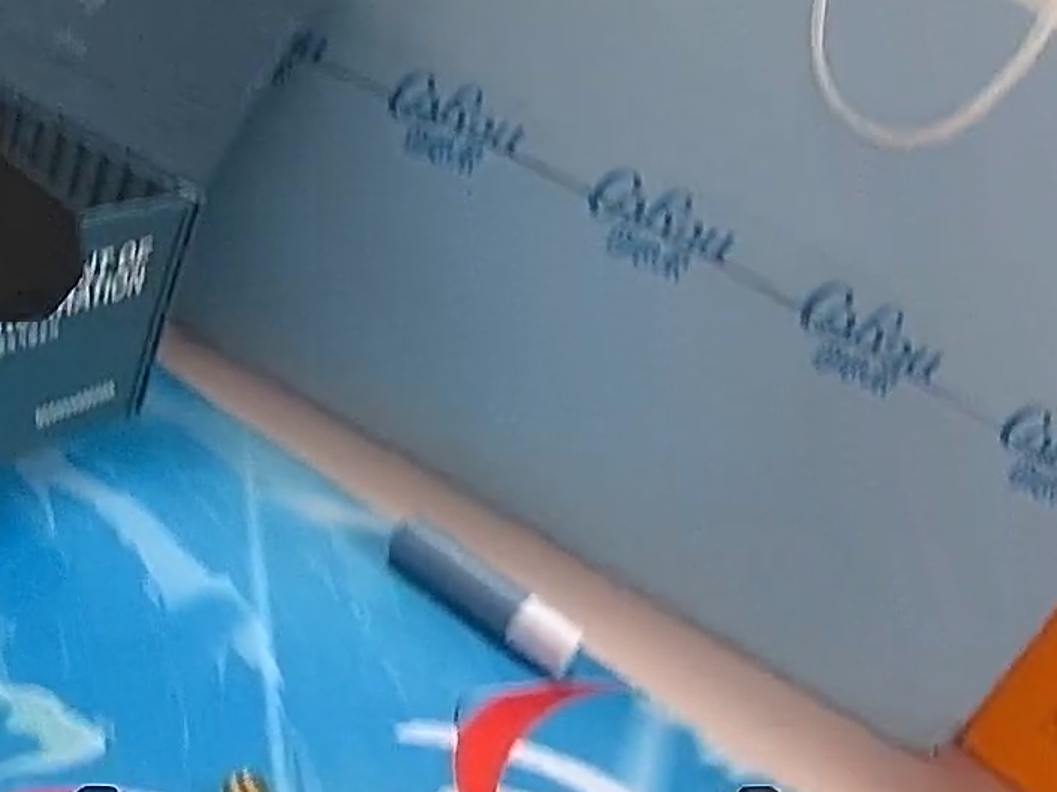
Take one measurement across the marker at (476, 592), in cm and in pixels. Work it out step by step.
True size: about 7.8 cm
Opposite edges: (391, 534), (574, 658)
Size in pixels = sqrt((574 - 391)^2 + (658 - 534)^2) = 221 px
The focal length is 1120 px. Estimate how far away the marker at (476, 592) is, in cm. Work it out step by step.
Distance = focal length * true size / size in pixels = 1120 * 7.8 / 221 = 39.5 cm
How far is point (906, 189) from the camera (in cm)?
34.7
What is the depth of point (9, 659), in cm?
29.9
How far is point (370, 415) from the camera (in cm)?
46.8
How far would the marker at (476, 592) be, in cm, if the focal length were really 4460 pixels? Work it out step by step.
Distance = focal length * true size / size in pixels = 4460 * 7.8 / 221 = 157.4 cm
